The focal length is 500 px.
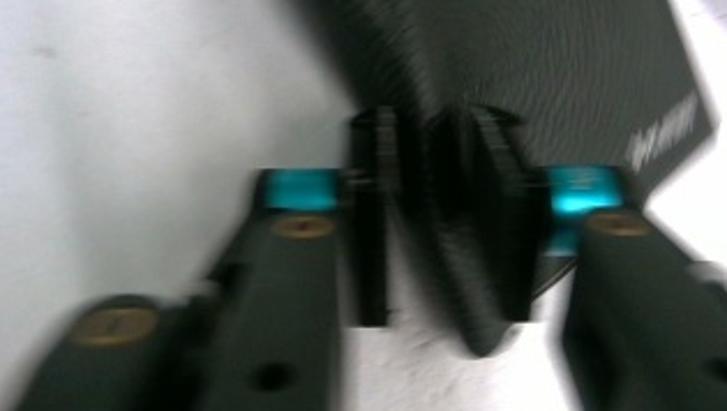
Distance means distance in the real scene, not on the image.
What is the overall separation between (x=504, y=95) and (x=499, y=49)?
0.010 m

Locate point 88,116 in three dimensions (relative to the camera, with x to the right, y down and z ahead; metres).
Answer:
(-0.047, -0.015, 0.087)

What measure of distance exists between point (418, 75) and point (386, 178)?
0.028m

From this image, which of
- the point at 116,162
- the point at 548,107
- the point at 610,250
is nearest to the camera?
the point at 610,250

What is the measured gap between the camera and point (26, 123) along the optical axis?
0.083 metres

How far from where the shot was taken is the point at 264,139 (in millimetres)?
100

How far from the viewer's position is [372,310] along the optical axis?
82 mm

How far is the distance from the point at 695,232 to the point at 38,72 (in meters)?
0.186

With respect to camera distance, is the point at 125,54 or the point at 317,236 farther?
the point at 125,54

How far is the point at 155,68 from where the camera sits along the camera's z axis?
9.2 cm

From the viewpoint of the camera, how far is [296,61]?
10.4cm

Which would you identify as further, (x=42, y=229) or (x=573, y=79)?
(x=573, y=79)

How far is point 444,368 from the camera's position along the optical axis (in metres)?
0.116

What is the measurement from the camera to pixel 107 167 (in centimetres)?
8.8

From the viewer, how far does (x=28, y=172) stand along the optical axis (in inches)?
3.28

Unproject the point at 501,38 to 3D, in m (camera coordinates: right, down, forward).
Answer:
(0.030, -0.036, 0.106)

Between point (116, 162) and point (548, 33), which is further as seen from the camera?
point (548, 33)

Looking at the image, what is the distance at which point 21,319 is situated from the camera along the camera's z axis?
0.082m

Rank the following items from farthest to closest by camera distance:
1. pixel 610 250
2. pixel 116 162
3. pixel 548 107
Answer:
1. pixel 548 107
2. pixel 116 162
3. pixel 610 250

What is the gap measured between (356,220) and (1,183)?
5.7 centimetres

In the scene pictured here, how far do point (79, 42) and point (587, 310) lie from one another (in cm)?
9.2

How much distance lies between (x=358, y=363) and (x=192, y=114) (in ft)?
0.197

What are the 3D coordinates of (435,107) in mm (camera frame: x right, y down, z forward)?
(14, -19, 97)
